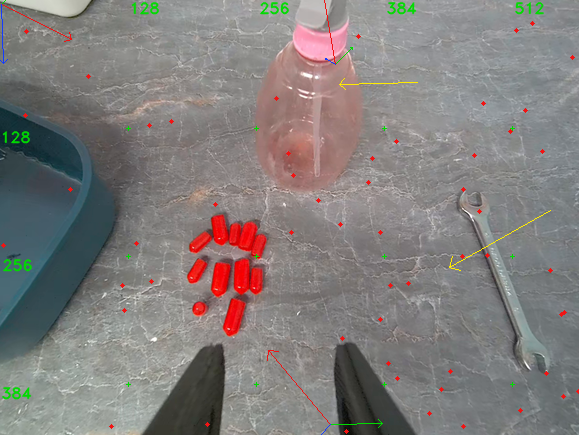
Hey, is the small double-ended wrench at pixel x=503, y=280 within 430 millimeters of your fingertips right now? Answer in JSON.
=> {"value": true}
